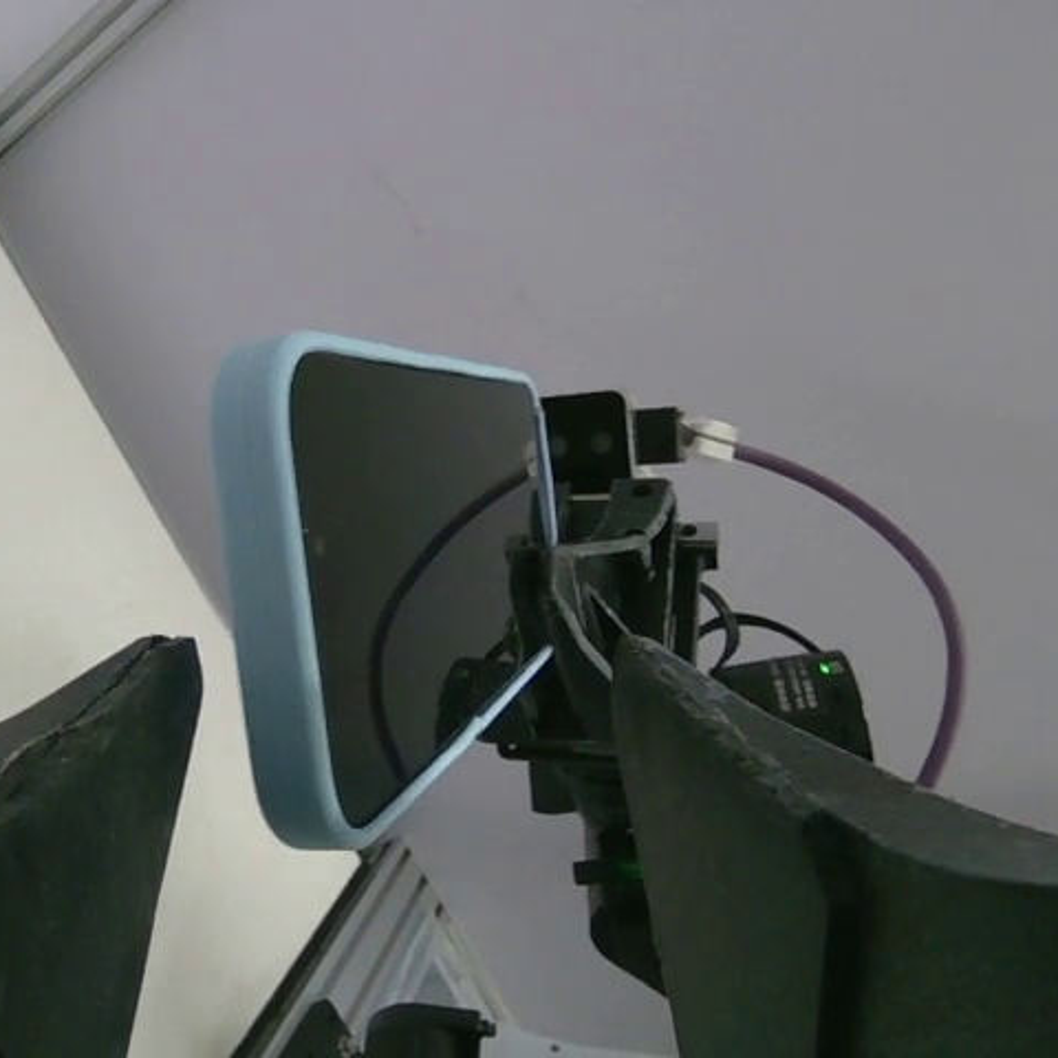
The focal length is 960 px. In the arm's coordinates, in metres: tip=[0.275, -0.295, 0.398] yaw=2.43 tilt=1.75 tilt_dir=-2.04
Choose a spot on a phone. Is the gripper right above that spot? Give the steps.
Phone: pixel (380, 441)
Spot straight below the gripper: (357, 680)
Offset right in the picture ≈ -0.015 m (measured in the arm's xy plane; from this camera angle, the point appears right of the landing spot)
Offset up in the picture ≈ 0.042 m
Picture right, in the arm's axes = (cos(yaw), sin(yaw)) = (cos(2.43), sin(2.43)) = (-0.757, 0.653)
Picture up, in the arm's axes = (-sin(yaw), cos(yaw)) = (-0.653, -0.757)
Move = offset right × picture right + offset up × picture up = -0.015 × (-0.757, 0.653) + 0.042 × (-0.653, -0.757) = (-0.016, -0.042) m
Target = tip + move = (0.275, -0.295) + (-0.016, -0.042) = (0.259, -0.337) m
Distance to move = √((-0.016)² + (-0.042)²) = 0.045 m
Lined up (within 0.02 m)? 0.045 ≥ 0.02, so no
